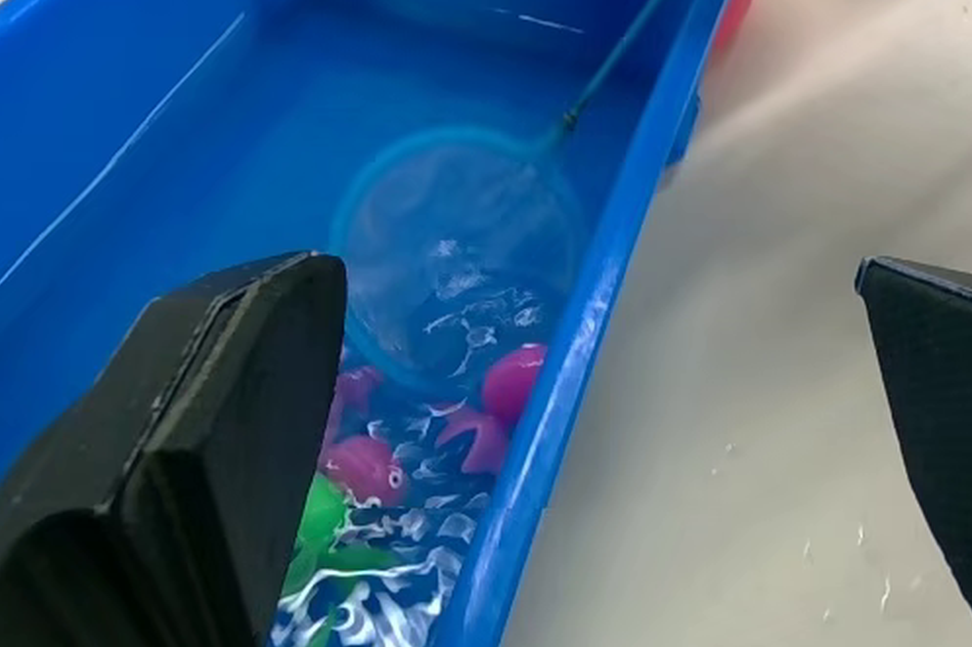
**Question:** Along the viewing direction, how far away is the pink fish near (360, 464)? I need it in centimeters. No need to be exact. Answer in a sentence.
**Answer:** Relative to the camera, the pink fish near (360, 464) sits at a depth of 21 centimeters.

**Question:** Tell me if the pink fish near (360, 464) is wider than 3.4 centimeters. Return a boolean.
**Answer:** false

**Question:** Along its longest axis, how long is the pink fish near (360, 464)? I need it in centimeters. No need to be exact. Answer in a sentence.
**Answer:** In the real world, the longest dimension of the pink fish near (360, 464) is about 2 centimeters.

